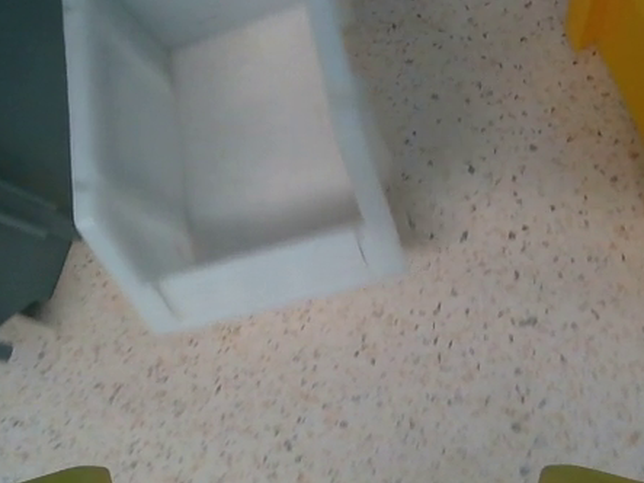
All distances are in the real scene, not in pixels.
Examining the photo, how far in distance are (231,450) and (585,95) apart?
0.753 feet

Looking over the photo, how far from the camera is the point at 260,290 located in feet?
0.78

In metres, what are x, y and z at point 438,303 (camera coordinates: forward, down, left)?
(0.254, 0.028, -0.052)

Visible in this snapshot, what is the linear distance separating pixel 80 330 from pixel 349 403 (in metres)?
0.16

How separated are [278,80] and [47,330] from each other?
188mm

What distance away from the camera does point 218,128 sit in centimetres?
30.6

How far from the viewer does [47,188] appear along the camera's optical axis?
0.941 feet

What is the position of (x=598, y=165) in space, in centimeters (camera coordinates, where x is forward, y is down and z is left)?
(24.9, -3.3, -11.9)

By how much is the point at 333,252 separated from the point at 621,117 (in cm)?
14.1

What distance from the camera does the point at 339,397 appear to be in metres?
0.26

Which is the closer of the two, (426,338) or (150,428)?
(426,338)

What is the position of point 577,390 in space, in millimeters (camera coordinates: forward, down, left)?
(228, 61, -104)

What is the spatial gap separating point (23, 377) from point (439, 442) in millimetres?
229

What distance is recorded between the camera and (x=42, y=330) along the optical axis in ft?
1.03

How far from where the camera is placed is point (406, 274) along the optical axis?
0.26 meters

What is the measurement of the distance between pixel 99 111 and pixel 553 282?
0.21m

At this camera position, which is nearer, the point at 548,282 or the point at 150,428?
the point at 548,282

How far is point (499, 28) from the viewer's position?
0.920 ft

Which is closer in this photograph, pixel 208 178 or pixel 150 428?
pixel 150 428

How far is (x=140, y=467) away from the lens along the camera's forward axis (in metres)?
0.28

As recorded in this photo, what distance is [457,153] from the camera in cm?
27.0

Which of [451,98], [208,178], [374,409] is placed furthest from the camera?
[208,178]

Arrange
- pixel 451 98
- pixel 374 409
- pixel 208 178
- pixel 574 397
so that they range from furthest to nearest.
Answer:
1. pixel 208 178
2. pixel 451 98
3. pixel 374 409
4. pixel 574 397
